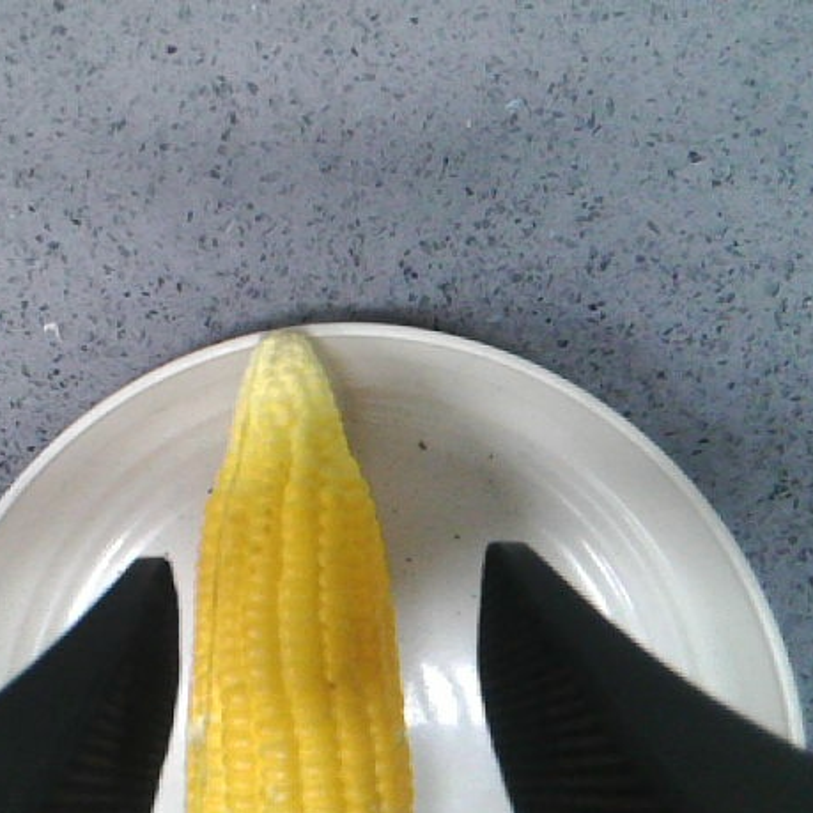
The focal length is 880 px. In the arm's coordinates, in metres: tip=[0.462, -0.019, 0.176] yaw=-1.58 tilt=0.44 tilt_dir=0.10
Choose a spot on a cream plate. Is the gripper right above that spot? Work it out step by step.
Cream plate: pixel (479, 447)
Spot straight below the gripper: (334, 564)
Gap right in the image ≈ 0.034 m
Gap up in the image ≈ 0.022 m
Image right, in the arm's axes = (cos(yaw), sin(yaw)) = (cos(-1.58), sin(-1.58)) = (-0.009, -1.000)
Image up, in the arm's axes = (-sin(yaw), cos(yaw)) = (1.000, -0.009)
Move = gap right × image right + gap up × image up = 0.034 × (-0.009, -1.000) + 0.022 × (1.000, -0.009) = (0.022, -0.034) m
Goal = tip + move = (0.462, -0.019) + (0.022, -0.034) = (0.484, -0.053) m
Distance to move = √(0.022² + (-0.034)²) = 0.040 m
Lined up (within 0.02 m)? 0.040 ≥ 0.02, so no
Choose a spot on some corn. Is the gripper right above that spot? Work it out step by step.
Corn: pixel (298, 730)
Spot straight below the gripper: (334, 564)
Gap right in the image ≈ -0.006 m
Gap up in the image ≈ -0.027 m
Image right, in the arm's axes = (cos(yaw), sin(yaw)) = (cos(-1.58), sin(-1.58)) = (-0.009, -1.000)
Image up, in the arm's axes = (-sin(yaw), cos(yaw)) = (1.000, -0.009)
Move = gap right × image right + gap up × image up = -0.006 × (-0.009, -1.000) + (-0.027) × (1.000, -0.009) = (-0.027, 0.006) m
Goal = tip + move = (0.462, -0.019) + (-0.027, 0.006) = (0.435, -0.013) m
Distance to move = √((-0.027)² + 0.006²) = 0.028 m
Lined up (within 0.02 m)? 0.028 ≥ 0.02, so no
